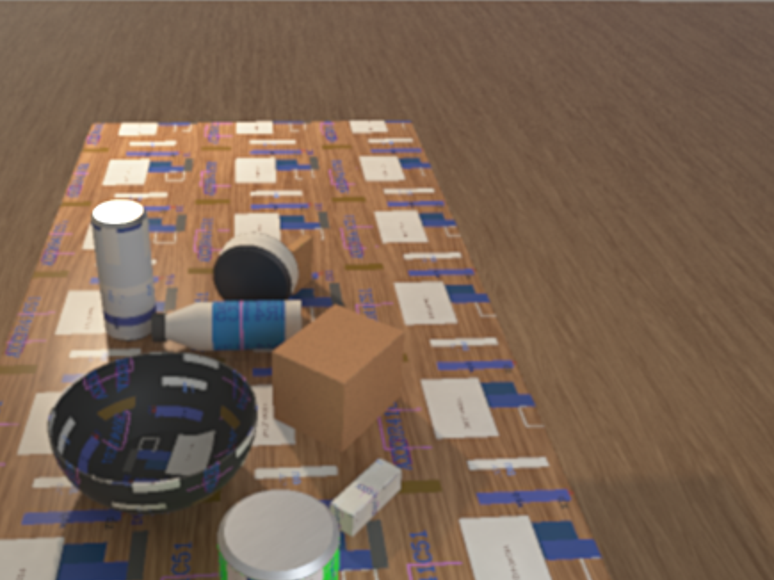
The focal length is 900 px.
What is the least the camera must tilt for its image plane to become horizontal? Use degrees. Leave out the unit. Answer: 59
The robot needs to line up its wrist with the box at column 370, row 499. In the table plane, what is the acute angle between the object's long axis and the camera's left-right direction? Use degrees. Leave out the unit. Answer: 55
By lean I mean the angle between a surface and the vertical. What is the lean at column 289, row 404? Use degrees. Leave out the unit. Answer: 0
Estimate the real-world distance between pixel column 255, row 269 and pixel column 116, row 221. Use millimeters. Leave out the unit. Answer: 151
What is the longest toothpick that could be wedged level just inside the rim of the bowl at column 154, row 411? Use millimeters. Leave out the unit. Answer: 159
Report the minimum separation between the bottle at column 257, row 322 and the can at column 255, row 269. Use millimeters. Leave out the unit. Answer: 17
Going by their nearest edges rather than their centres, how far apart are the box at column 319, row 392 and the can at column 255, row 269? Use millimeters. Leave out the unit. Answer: 92
